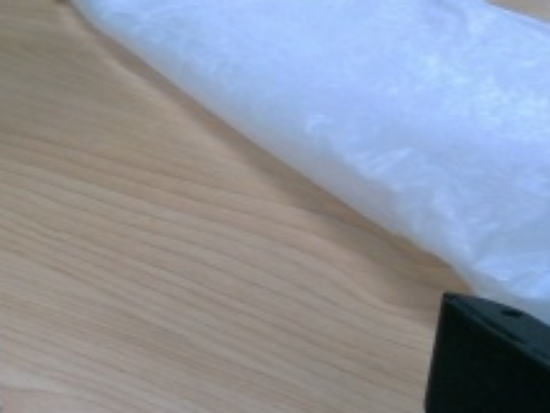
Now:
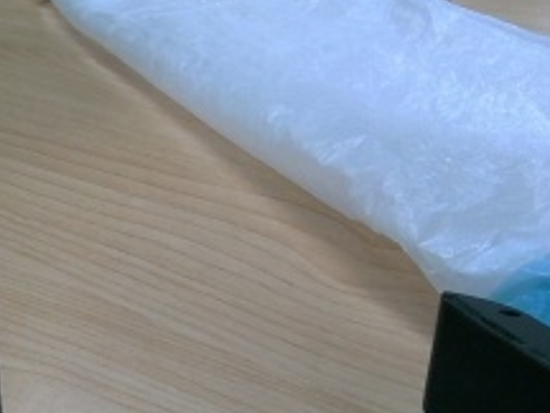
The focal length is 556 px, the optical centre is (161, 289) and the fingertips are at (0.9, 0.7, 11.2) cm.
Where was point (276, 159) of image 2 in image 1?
[316, 171]
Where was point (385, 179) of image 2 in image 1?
[435, 196]
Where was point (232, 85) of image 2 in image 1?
[267, 92]
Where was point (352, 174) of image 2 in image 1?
[399, 189]
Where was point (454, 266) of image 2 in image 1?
[511, 289]
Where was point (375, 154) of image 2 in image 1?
[422, 168]
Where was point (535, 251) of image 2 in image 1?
out of view
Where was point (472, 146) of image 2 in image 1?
[518, 157]
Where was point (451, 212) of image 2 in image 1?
[505, 231]
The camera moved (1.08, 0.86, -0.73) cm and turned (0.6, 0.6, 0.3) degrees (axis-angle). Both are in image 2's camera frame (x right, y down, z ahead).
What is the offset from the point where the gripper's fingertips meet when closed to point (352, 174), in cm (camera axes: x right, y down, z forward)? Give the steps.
Same point in image 1: (399, 189)
Lens distortion: small
Without the rotation = (399, 189) rotated by (-0.6, -0.6, -0.3) degrees = (391, 194)
Shift in x = 391 - 352 = 39 px
Pixels from centre = 391 - 161 = 230 px
Depth = (focal length * move right - pixels from centre * move ahead) / shift = (556 * 1.08 - 230 * (-0.73)) / 39 = (600.48 - (-167.9)) / 39 = 768.38 / 39 = 19.7 cm
Right of the camera = (x - centre x) * depth / focal length = (352 - 161) * 19.7 / 556 = 6.8 cm
Down from the camera = (y - centre y) * depth / focal length = (174 - 289) * 19.7 / 556 = -4.1 cm
From the fingertips = (right, down, depth) - fingertips = (6.8, -4.1, 19.7) - (0.9, 0.7, 11.2) = (5.9, -4.8, 8.5) cm
Would the fingertips close on that exact spot? no
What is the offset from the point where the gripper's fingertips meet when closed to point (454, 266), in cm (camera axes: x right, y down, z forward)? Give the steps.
Same point in image 1: (511, 289)
Lens distortion: small
Without the rotation = (511, 289) rotated by (-0.6, -0.6, -0.3) degrees = (503, 293)
Shift in x = 503 - 454 = 49 px
Pixels from centre = 503 - 161 = 342 px
Depth = (focal length * move right - pixels from centre * move ahead) / shift = (556 * 1.08 - 342 * (-0.73)) / 49 = (600.48 - (-249.66)) / 49 = 850.14 / 49 = 17.3 cm
Right of the camera = (x - centre x) * depth / focal length = (454 - 161) * 17.3 / 556 = 9.1 cm
Down from the camera = (y - centre y) * depth / focal length = (266 - 289) * 17.3 / 556 = -0.7 cm
From the fingertips = (right, down, depth) - fingertips = (9.1, -0.7, 17.3) - (0.9, 0.7, 11.2) = (8.2, -1.4, 6.1) cm
Would the fingertips close on that exact spot? no
